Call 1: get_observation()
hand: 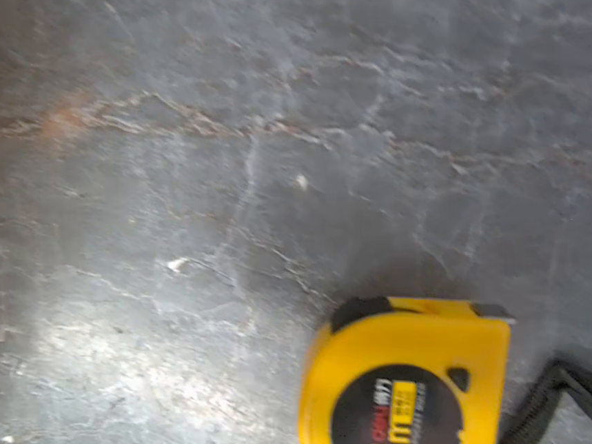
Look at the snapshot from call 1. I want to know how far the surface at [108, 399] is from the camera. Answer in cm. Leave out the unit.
15.8

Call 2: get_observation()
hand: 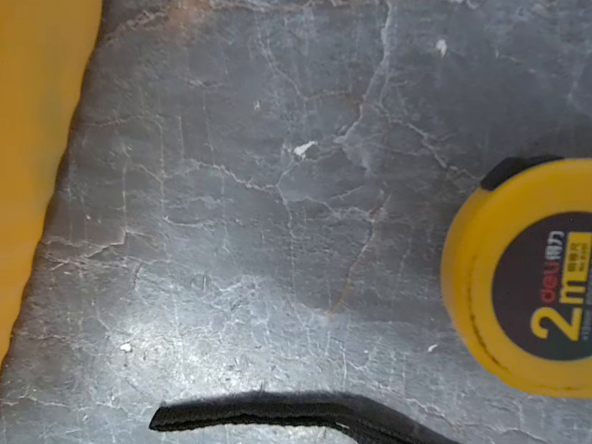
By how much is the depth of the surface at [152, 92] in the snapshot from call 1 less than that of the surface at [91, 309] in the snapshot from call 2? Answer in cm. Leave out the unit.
2.4

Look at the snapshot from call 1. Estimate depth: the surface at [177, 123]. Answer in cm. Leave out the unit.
14.5

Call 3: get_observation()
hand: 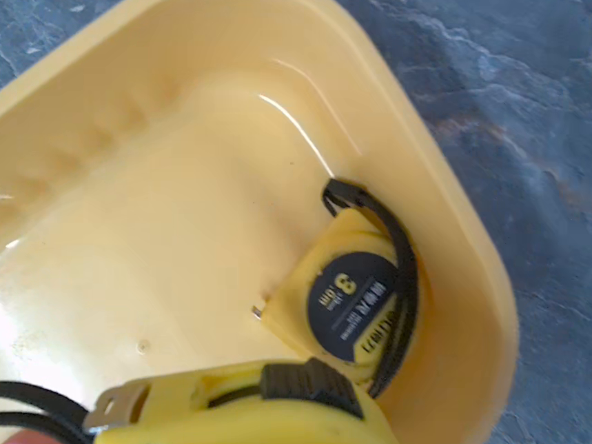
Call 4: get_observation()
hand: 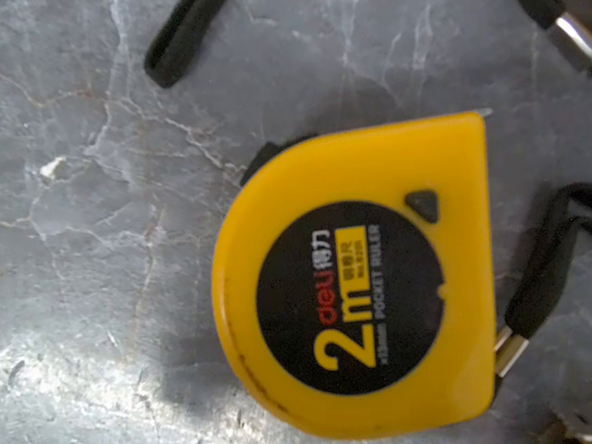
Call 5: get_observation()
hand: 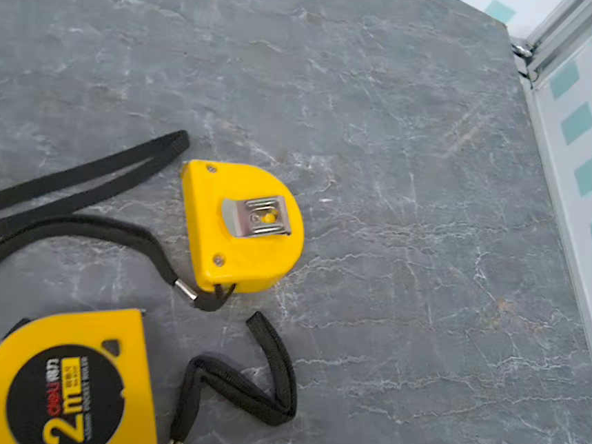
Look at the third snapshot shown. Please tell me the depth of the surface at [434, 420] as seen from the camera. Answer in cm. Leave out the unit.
15.7

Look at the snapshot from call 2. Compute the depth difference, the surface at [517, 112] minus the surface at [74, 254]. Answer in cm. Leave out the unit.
-2.7

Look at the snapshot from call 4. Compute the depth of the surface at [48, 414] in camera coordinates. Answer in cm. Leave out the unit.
12.3

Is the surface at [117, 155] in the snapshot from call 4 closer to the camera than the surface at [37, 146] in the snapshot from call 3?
Yes.

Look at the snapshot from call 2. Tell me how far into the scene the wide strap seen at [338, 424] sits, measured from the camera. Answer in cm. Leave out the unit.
15.6

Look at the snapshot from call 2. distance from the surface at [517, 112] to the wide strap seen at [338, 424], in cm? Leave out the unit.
10.8

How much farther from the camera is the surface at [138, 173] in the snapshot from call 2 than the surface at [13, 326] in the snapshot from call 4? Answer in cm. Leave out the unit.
4.0

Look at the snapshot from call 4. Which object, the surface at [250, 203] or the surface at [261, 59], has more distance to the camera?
surface at [261, 59]

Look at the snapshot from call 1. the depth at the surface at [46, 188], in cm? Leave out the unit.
15.1

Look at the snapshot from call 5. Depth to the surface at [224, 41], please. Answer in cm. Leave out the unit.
31.3

